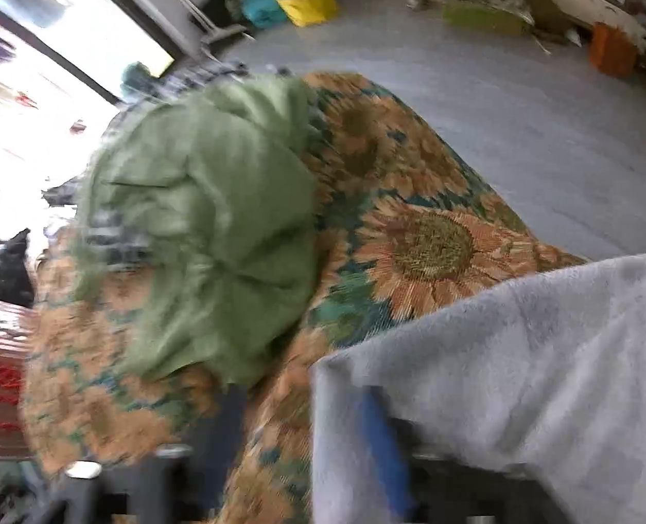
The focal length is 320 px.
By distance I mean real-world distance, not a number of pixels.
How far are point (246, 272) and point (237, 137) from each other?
0.10 meters

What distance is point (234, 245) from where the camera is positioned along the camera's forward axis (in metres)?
0.21

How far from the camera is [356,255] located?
192 millimetres

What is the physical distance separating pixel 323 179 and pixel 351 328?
0.12 metres

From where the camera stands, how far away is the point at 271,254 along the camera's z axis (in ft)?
0.70

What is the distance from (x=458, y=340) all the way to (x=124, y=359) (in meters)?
0.26

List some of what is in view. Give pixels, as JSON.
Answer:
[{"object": "cluttered low shelf", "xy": [580, 11]}, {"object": "grey floor", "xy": [554, 129]}]

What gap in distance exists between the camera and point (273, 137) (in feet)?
0.69

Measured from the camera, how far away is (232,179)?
0.668 feet

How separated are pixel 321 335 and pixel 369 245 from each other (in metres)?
0.06

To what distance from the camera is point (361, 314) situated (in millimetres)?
174

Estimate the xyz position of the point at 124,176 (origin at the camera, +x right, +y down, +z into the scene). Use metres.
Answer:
(-0.165, -0.079, 0.223)

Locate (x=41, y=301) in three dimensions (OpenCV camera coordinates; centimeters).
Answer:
(-41.6, 4.3, 32.9)

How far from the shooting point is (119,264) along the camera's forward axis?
0.815 ft

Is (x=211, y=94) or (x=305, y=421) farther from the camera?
(x=211, y=94)

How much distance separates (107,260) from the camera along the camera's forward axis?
9.86 inches

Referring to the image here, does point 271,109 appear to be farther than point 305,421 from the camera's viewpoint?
Yes
